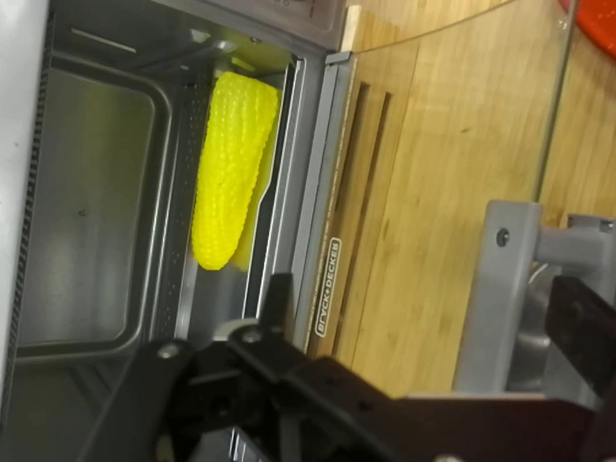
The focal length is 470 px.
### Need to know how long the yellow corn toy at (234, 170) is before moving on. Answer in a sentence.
Tip to tip, the yellow corn toy at (234, 170) measures about 6.2 inches.

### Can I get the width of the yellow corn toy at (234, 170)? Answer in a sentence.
For the yellow corn toy at (234, 170), the width is 1.9 inches.

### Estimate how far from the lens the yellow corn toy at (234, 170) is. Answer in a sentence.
The yellow corn toy at (234, 170) appears at a camera distance of 14.2 inches.

